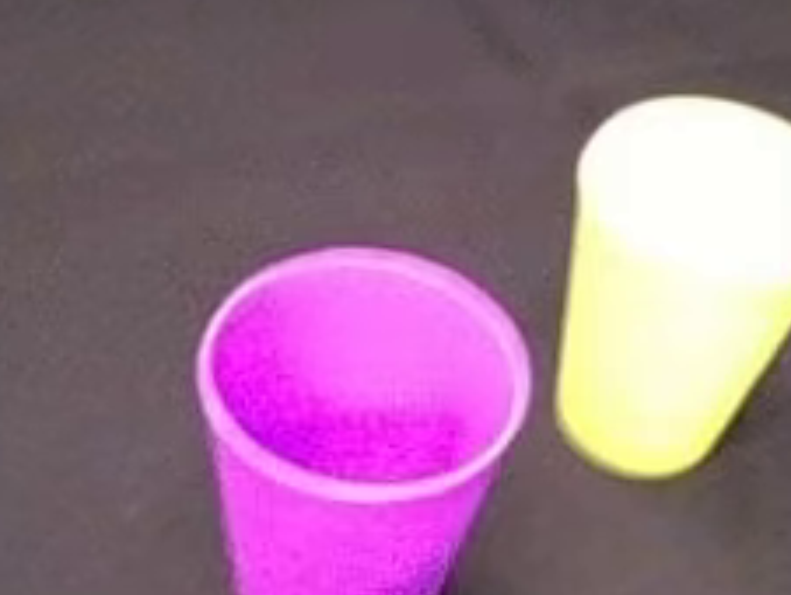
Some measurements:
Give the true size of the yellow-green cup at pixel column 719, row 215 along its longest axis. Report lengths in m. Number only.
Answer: 0.10
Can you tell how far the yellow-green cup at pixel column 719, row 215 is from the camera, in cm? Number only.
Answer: 33
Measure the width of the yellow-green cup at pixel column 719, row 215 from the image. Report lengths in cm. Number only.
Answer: 6
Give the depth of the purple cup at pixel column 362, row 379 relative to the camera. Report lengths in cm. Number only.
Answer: 31
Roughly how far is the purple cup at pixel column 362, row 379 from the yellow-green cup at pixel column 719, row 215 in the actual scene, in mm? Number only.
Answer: 96
